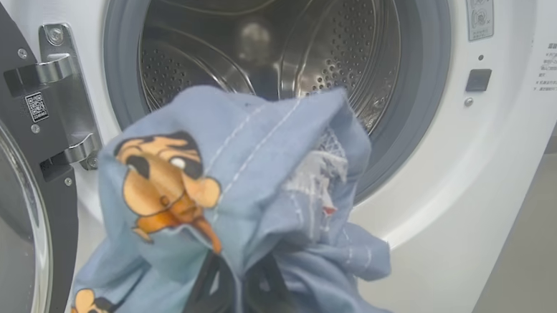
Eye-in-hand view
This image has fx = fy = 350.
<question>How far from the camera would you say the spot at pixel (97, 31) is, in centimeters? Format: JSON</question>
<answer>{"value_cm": 30.7}</answer>
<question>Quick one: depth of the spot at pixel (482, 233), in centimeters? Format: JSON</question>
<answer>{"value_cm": 45.7}</answer>
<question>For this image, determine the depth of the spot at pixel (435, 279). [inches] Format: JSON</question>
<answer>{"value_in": 19.1}</answer>
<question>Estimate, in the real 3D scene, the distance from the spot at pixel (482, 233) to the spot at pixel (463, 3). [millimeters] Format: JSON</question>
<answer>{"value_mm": 276}</answer>
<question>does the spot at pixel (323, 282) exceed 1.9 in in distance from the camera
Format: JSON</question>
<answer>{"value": true}</answer>
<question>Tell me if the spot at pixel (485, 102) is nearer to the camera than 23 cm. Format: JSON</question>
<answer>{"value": false}</answer>
